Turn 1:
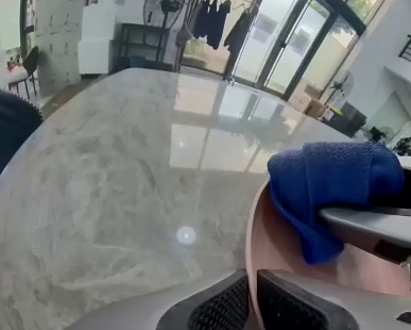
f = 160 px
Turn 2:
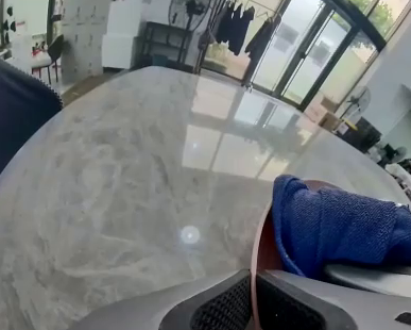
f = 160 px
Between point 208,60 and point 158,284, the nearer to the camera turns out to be point 158,284.
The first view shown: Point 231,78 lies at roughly 319.6 centimetres from the camera.
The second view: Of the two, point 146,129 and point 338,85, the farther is point 338,85.
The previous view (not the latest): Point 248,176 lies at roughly 18.5 centimetres from the camera.
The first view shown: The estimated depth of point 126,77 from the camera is 33.3 centimetres.
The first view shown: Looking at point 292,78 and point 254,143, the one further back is point 292,78.
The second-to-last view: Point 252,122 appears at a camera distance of 30.2 centimetres.
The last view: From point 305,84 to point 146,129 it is 404.7 centimetres.
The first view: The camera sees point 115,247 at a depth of 10.5 centimetres.
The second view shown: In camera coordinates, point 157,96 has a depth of 27.2 centimetres.
